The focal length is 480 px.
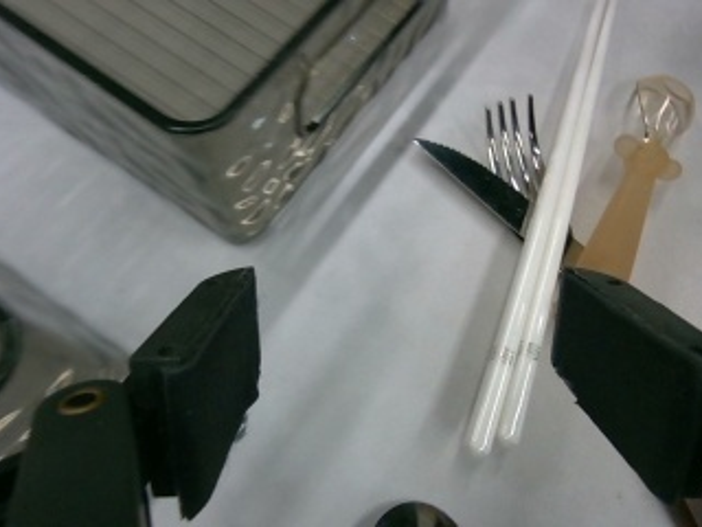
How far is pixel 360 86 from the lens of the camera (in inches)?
6.79

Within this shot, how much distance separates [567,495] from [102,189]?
19.7cm

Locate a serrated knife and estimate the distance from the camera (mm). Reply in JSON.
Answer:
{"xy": [479, 187], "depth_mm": 181}

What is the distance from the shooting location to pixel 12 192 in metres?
0.178

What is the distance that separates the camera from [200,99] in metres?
0.105

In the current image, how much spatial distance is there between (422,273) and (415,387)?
0.041 m

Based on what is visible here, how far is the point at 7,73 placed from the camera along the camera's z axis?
16.1 centimetres

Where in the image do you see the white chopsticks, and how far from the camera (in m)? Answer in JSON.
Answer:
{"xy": [538, 236], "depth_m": 0.169}

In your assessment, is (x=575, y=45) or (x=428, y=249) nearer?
(x=428, y=249)

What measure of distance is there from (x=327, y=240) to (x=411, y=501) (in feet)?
0.307

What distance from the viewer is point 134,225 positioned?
177 millimetres

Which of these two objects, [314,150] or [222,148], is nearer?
[222,148]

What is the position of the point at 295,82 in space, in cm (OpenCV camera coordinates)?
(-1.4, -4.6, 12.3)

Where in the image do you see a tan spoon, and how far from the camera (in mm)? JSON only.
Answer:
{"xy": [637, 165], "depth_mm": 177}

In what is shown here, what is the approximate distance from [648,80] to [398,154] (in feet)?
0.377

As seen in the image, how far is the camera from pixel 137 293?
0.169m

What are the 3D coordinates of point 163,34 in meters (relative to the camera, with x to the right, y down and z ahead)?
(-0.042, -0.052, 0.109)

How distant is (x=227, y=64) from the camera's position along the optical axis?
0.353 ft

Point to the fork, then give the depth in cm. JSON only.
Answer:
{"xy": [512, 137], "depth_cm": 19.6}

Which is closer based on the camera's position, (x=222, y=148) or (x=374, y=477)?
(x=222, y=148)

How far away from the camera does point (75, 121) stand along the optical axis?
0.161 metres
